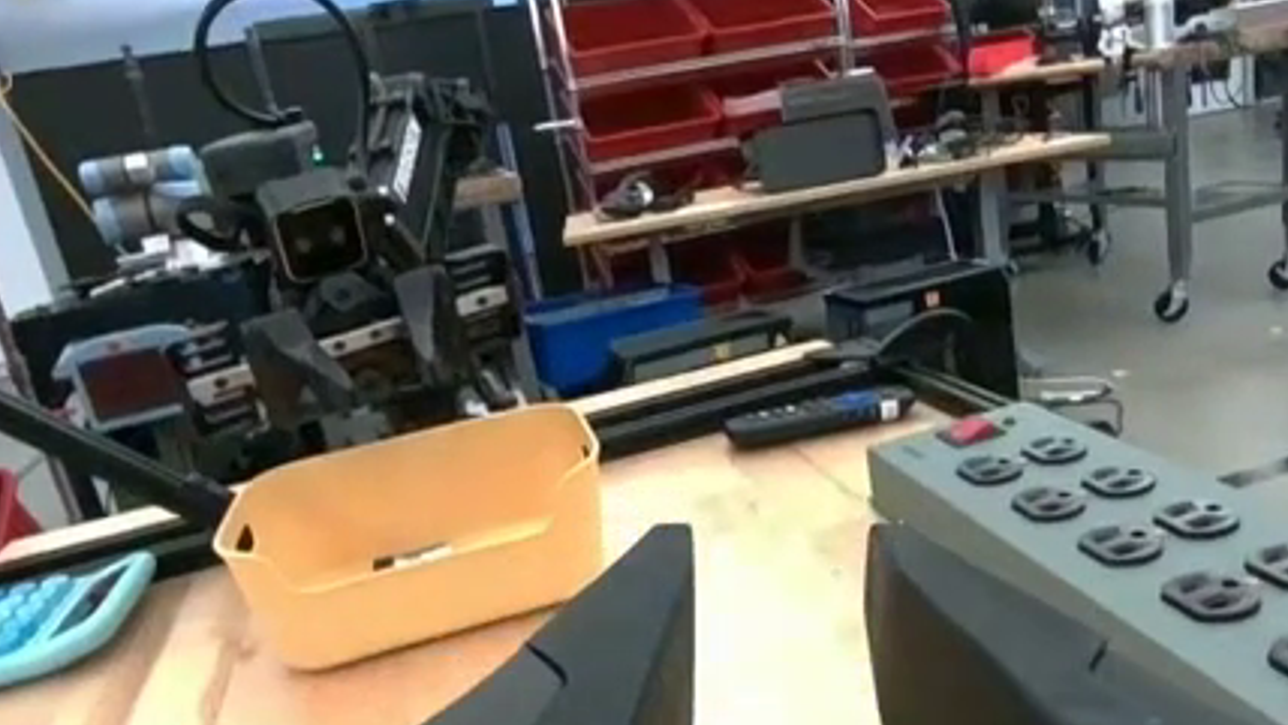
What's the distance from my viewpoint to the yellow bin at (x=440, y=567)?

Around 49.2 cm

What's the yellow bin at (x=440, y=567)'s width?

Around 18.4 cm

